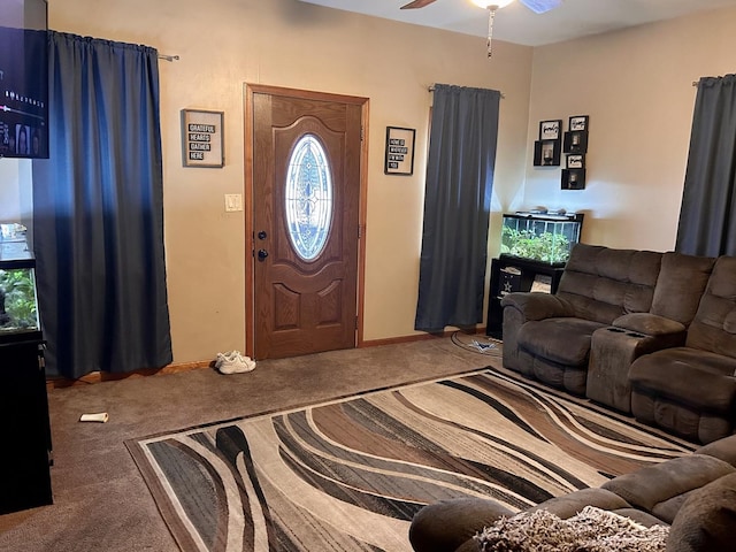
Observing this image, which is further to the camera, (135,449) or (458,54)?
(458,54)

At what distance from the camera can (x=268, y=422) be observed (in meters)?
3.42

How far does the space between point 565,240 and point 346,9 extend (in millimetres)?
2651

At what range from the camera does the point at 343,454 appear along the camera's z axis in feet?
10.1

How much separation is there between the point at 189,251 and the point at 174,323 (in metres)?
0.54

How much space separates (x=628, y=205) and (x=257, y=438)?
11.5 ft

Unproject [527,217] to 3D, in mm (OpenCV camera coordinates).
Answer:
(1436, -524, 5223)

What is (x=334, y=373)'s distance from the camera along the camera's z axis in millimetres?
4348

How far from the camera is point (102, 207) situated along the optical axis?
3758mm

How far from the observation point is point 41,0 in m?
3.23

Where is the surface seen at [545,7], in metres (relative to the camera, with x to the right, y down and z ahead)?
(0.95, -1.44, 3.10)

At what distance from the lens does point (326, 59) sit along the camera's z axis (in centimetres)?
447

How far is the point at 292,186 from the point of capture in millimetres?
4504

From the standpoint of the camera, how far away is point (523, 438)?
3.33 m

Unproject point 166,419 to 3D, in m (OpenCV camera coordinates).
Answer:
(-1.20, 0.85, 3.44)

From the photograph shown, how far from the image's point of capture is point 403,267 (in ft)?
16.8

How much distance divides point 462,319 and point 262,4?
3.13 m

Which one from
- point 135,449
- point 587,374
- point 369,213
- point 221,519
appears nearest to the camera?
point 221,519

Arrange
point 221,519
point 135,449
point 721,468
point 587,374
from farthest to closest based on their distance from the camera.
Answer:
1. point 587,374
2. point 135,449
3. point 221,519
4. point 721,468

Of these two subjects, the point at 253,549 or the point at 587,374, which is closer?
the point at 253,549

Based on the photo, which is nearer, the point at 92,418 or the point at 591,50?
the point at 92,418

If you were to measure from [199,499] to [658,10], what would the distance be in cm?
441

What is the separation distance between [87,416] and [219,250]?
4.75ft
